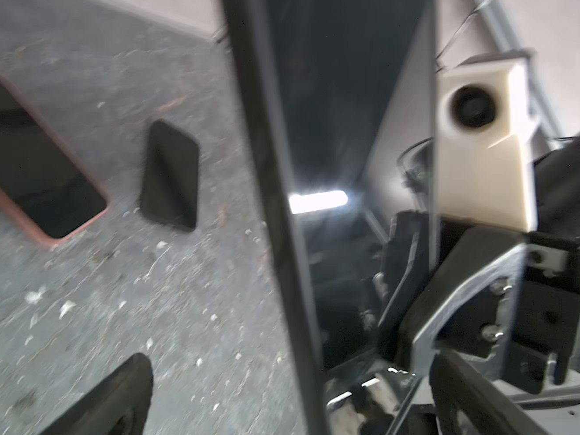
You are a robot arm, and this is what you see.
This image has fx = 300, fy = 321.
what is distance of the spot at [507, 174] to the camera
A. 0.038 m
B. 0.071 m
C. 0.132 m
C. 0.132 m

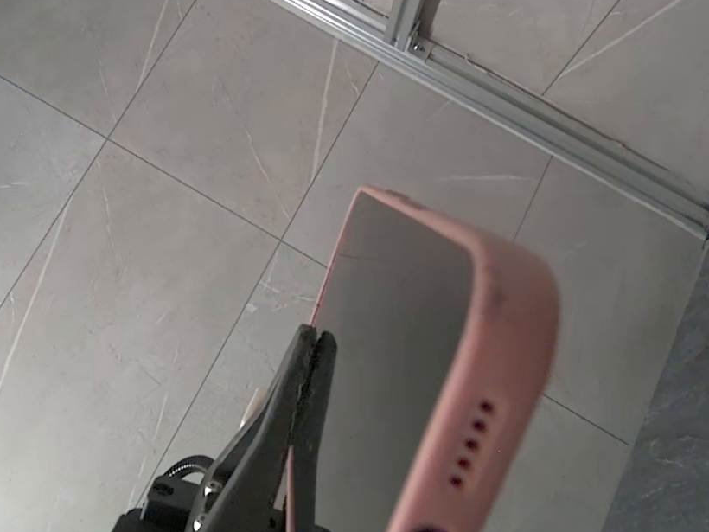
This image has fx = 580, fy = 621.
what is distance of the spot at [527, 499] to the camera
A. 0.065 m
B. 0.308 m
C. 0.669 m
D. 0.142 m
C. 0.669 m

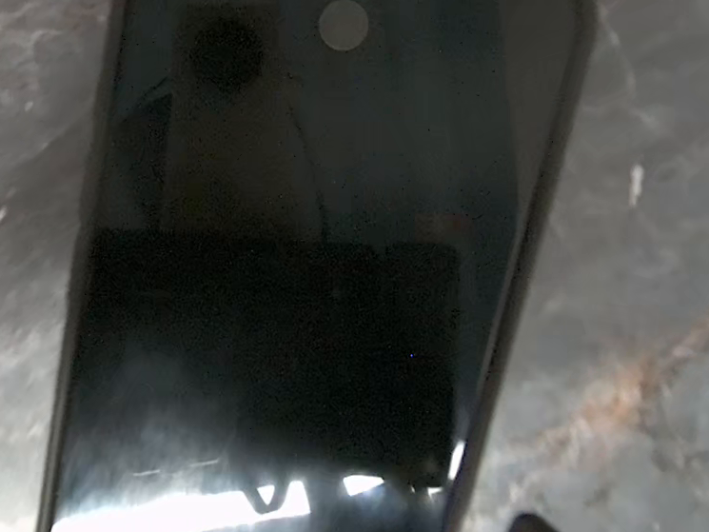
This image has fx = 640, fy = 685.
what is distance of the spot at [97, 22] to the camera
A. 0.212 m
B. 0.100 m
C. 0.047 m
B. 0.100 m

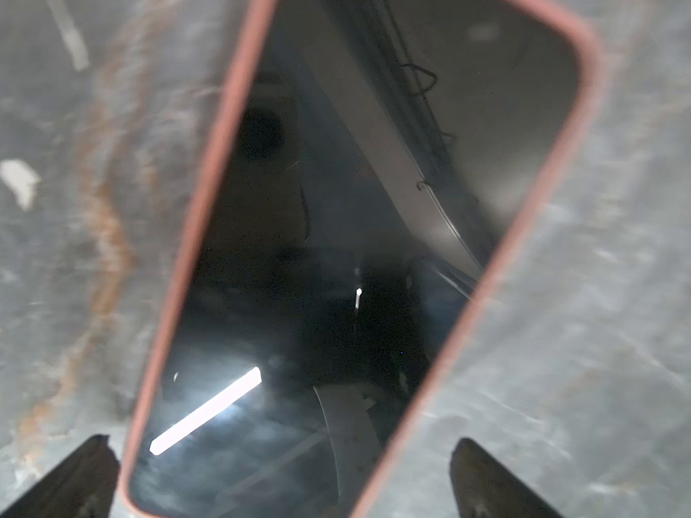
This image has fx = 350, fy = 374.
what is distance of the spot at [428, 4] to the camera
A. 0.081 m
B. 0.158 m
A. 0.081 m

